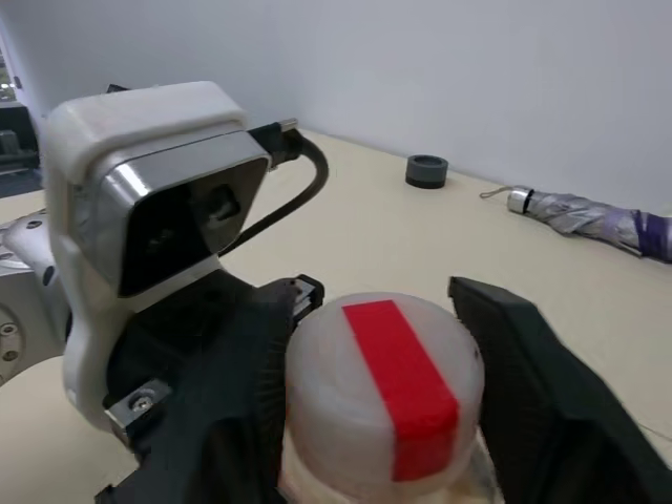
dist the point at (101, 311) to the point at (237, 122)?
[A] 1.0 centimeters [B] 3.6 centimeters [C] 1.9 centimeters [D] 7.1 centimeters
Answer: [D] 7.1 centimeters
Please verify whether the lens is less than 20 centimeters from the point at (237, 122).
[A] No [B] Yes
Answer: [B] Yes
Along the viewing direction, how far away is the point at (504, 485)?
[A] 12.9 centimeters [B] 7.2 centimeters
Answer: [B] 7.2 centimeters
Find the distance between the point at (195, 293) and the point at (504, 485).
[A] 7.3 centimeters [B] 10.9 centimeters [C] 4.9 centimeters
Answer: [B] 10.9 centimeters
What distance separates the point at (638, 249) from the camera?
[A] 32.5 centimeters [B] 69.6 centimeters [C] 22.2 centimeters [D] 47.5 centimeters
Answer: [D] 47.5 centimeters
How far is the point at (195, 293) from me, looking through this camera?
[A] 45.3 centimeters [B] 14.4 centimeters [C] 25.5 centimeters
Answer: [B] 14.4 centimeters
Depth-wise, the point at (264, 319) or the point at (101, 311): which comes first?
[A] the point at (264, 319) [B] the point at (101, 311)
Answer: [A] the point at (264, 319)
